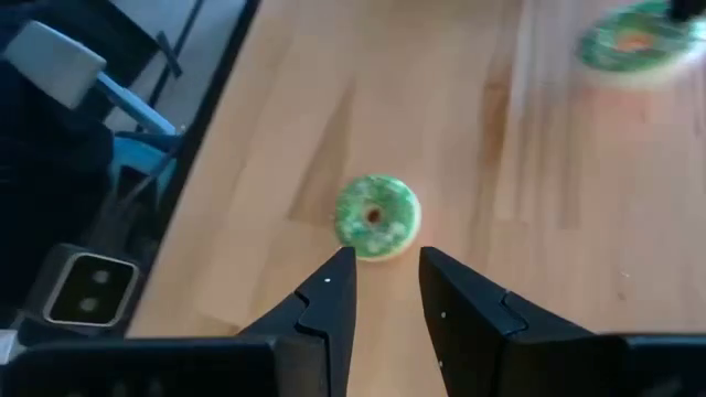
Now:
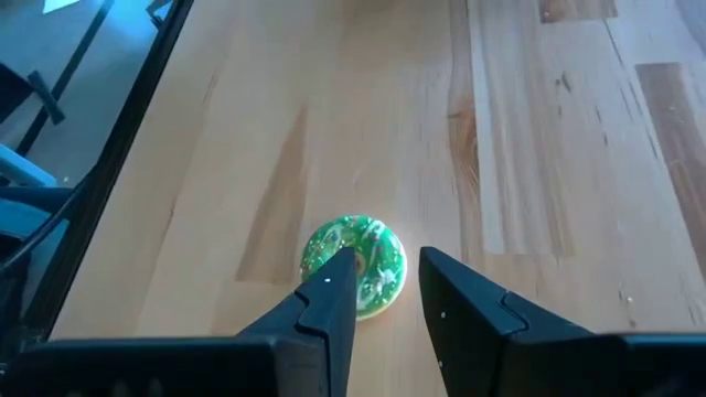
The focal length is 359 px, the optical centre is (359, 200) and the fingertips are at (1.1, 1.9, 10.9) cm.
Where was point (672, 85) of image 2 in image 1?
out of view
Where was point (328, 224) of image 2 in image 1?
[357, 180]
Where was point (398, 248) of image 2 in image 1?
[413, 205]
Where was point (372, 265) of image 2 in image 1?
[388, 218]
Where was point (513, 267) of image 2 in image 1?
[518, 232]
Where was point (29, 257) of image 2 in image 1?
[150, 188]
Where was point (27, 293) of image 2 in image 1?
[151, 213]
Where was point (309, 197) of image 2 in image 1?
[350, 157]
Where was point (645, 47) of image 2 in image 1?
out of view
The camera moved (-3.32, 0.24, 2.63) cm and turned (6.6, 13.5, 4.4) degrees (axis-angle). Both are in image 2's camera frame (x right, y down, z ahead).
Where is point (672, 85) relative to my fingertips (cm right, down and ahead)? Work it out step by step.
In image 1: out of view, so can't triangulate
Depth by eye: about 18.7 cm
Right of the camera: about 16.5 cm
Down from the camera: about -6.1 cm
From the fingertips = (right, down, depth) - fingertips = (16.5, -6.1, 18.7) - (1.1, 1.9, 10.9) = (15.4, -8.0, 7.8) cm
If I closed now, would that point be between the fingertips? no
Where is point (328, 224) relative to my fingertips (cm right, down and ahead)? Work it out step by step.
In image 1: (357, 180)
Lens distortion: small
Without the rotation = (357, 180) rotated by (-6.6, -13.5, -4.4) degrees = (271, 225)
Disparity in x = 271 - 328 = -57 px
Pixels from centre = 271 - 359 = -88 px
Depth = (focal length * move right - pixels from centre * move ahead) / disparity = (359 * (-3.32) - (-88) * 2.63) / (-57) = (-1191.88 - (-231.44)) / (-57) = -960.44 / (-57) = 16.8 cm
Right of the camera = (x - centre x) * depth / focal length = (328 - 359) * 16.8 / 359 = -1.5 cm
Down from the camera = (y - centre y) * depth / focal length = (224 - 200) * 16.8 / 359 = 1.1 cm
From the fingertips = (right, down, depth) - fingertips = (-1.5, 1.1, 16.8) - (1.1, 1.9, 10.9) = (-2.6, -0.8, 5.9) cm
If I closed now, would that point be between the fingertips? no
